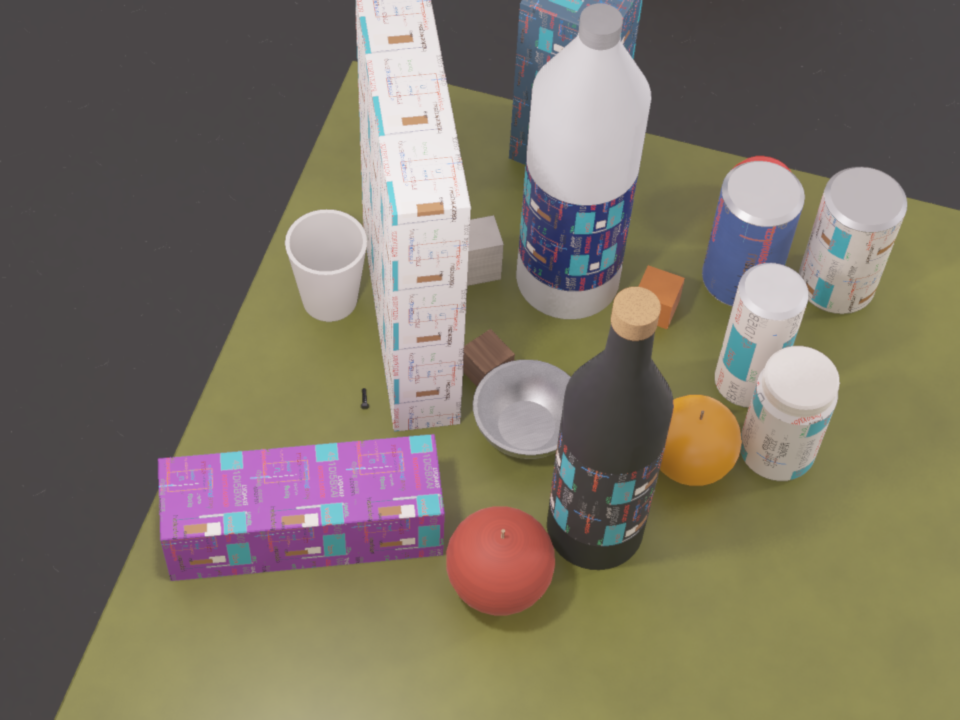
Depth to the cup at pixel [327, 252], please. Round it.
about 5 feet

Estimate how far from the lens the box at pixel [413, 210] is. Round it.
about 4 feet

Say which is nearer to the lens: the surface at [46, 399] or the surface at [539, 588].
the surface at [539, 588]

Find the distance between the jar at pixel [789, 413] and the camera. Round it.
about 4 feet

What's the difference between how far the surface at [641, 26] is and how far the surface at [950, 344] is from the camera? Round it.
about 5 feet

